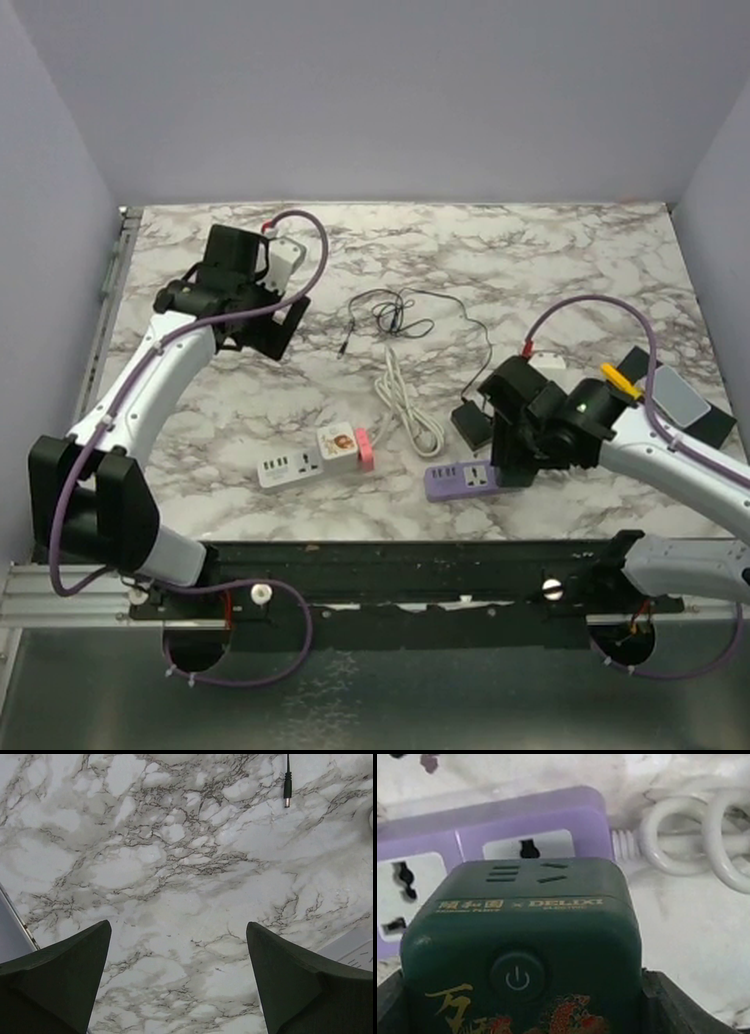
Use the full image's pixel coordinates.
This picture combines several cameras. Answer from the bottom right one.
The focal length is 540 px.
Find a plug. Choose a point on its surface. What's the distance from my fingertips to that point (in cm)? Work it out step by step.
Where the fingertips would meet: pixel (539, 986), depth ≈ 14.9 cm
Plug: pixel (523, 981), depth ≈ 12.0 cm
Forward = object depth - fingertip depth = 12.0 - 14.9 = -2.9 cm
Right of the fingertips ≈ -0.3 cm
Down from the fingertips ≈ -0.5 cm
Distance = √(forward² + right² + down²) = √((-2.9)² + (-0.3)² + (-0.5)²) = 3.0 cm
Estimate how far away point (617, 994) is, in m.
0.122
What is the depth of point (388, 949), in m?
0.220
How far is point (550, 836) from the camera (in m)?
0.200
